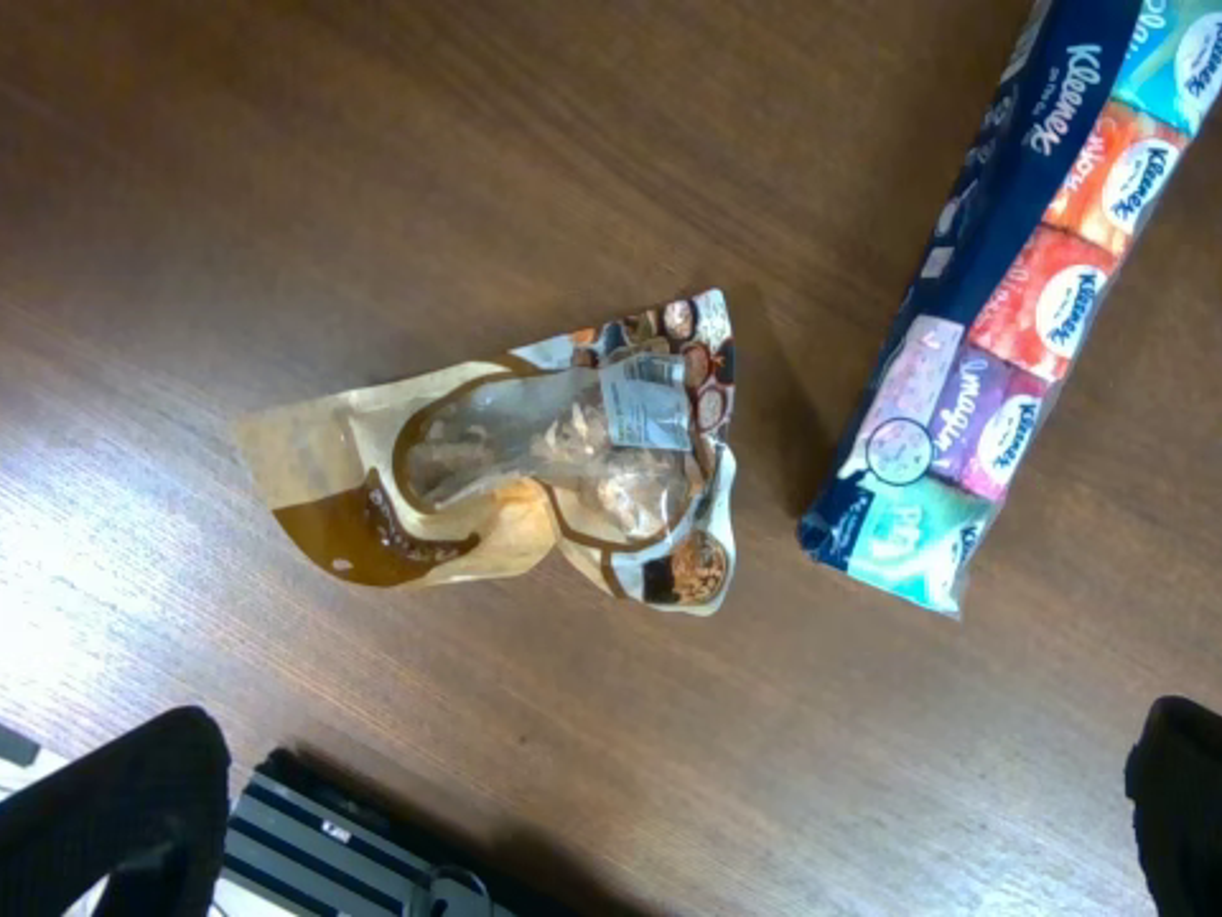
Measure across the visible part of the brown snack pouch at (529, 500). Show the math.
Real span ~ 17.7 cm
Endpoints: (311, 559), (726, 447)
Span in pixels = sqrt((726 - 311)**2 + (559 - 447)**2) = 430 px
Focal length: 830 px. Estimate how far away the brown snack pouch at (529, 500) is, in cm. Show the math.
Distance from the camera = focal length * real span / span in pixels = 830 * 17.7 / 430 = 34.2 cm
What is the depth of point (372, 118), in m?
0.372
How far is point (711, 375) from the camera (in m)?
0.370
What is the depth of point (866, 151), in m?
0.372
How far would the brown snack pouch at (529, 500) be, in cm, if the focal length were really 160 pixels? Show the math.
Distance from the camera = focal length * real span / span in pixels = 160 * 17.7 / 430 = 6.6 cm
